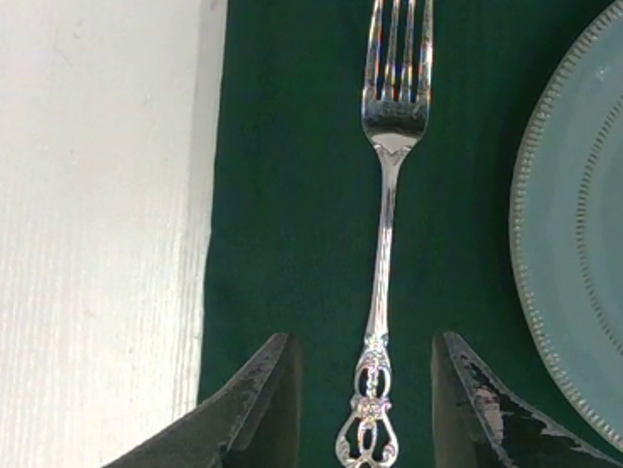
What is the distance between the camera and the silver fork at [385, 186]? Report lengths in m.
Approx. 0.30 m.

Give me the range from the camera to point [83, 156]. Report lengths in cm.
Approx. 31 cm.

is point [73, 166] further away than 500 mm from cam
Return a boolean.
False

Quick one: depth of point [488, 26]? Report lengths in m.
Approx. 0.29 m.

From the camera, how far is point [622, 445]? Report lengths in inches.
Approx. 11 in.

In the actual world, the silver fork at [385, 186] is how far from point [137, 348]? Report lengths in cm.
Approx. 13 cm.

